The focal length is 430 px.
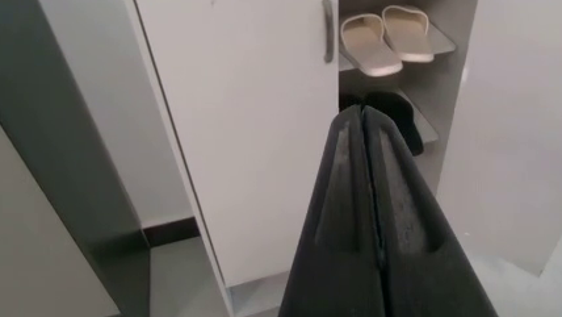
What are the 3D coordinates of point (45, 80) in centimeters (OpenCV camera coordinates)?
(-32.7, -10.9, 64.7)

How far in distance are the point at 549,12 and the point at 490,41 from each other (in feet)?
0.279

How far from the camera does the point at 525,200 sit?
68.9 centimetres

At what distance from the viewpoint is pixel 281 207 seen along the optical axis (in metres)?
0.720

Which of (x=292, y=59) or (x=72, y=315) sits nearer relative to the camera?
(x=292, y=59)

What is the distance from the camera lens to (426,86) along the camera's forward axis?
779 mm

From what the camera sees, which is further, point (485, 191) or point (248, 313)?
point (248, 313)

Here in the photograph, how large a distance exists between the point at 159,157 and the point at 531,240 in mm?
717

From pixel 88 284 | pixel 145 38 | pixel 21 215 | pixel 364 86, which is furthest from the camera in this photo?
pixel 364 86

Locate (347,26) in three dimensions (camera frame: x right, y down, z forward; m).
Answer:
(0.104, -0.207, 0.679)

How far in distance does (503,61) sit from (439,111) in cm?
18.2

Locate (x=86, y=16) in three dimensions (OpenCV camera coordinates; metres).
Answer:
(-0.302, -0.222, 0.711)

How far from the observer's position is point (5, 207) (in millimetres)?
598

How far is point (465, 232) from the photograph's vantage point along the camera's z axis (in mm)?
816

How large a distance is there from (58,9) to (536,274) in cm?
92.0

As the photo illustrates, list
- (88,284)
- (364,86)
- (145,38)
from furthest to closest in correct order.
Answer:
(364,86) → (88,284) → (145,38)

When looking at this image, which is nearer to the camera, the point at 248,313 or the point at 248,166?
the point at 248,166

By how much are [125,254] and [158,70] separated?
18.68 inches

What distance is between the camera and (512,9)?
0.530 metres

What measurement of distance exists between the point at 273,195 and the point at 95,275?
304 millimetres

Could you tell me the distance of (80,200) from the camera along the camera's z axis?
702mm

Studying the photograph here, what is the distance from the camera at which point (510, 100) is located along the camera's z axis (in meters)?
0.604

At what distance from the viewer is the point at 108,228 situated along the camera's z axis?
2.620ft
